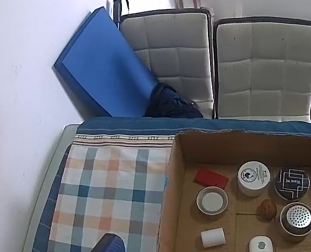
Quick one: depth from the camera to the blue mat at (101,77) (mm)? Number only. 890
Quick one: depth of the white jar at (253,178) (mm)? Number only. 497
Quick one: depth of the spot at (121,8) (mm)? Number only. 1004
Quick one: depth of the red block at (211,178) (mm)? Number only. 551
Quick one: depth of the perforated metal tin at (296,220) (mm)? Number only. 397
